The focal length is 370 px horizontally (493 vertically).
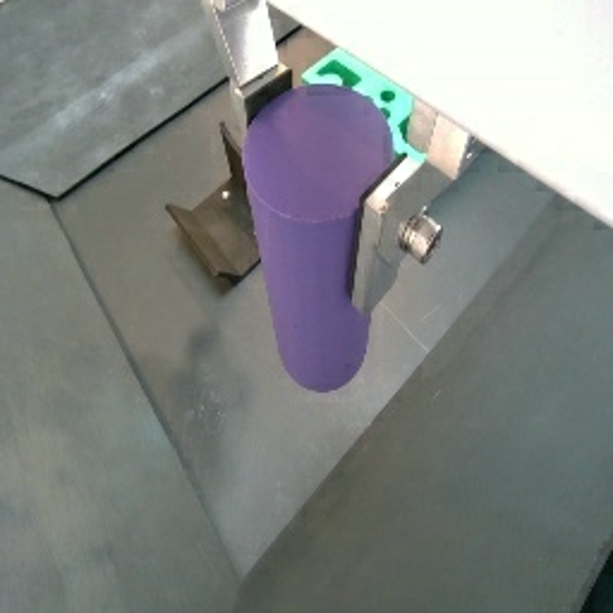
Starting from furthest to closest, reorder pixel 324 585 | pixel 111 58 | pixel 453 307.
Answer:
1. pixel 111 58
2. pixel 453 307
3. pixel 324 585

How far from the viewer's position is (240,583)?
1.064ft

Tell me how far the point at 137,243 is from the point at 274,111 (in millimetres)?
439

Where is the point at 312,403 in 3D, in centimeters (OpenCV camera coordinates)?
(1.3, 7.6, 39.0)

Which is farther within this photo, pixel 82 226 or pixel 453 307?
pixel 82 226

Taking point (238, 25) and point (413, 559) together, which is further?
point (413, 559)

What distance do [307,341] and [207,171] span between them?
46.0 centimetres

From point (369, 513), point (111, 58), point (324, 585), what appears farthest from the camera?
point (111, 58)

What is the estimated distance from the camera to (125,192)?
55.9cm

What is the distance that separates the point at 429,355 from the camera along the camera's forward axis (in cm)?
38.7

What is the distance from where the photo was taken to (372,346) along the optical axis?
411mm

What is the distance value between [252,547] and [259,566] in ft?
0.073

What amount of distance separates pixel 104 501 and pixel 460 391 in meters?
0.303

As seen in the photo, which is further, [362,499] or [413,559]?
[362,499]

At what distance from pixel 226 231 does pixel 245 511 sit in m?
0.267

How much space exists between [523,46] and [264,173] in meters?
0.073

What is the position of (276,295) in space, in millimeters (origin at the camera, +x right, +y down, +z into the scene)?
(-9, -3, 143)

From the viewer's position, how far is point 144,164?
582mm

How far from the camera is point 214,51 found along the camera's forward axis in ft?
2.105

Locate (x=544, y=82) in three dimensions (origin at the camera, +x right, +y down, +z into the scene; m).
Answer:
(0.040, -0.027, 0.060)

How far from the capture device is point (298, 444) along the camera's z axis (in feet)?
1.227

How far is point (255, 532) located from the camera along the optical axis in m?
0.343

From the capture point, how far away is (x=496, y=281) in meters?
0.410
